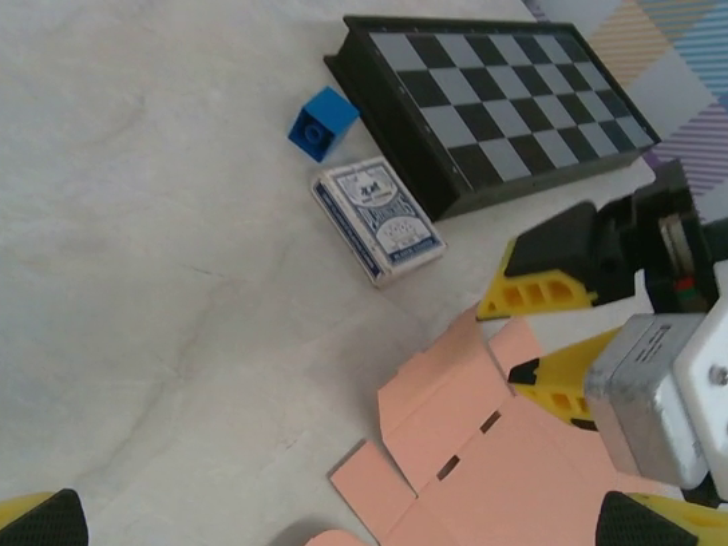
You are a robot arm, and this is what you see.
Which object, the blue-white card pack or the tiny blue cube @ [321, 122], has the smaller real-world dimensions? The tiny blue cube
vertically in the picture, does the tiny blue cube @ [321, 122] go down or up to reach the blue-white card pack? Down
